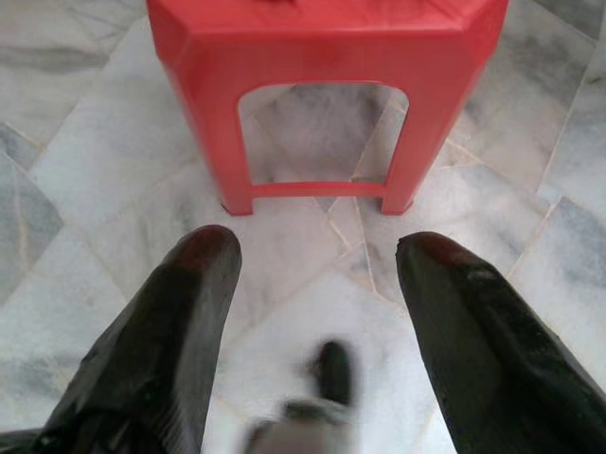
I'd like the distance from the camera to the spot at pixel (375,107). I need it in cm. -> I'd estimate 72.9 cm.
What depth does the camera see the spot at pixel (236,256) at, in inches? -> Approximately 4.0 in.
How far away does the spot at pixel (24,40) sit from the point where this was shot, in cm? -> About 82.5 cm from the camera.
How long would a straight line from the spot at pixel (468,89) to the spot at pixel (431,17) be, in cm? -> It's about 8.9 cm.
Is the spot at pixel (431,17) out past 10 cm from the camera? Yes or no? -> yes
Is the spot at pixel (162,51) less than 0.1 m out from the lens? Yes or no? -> no
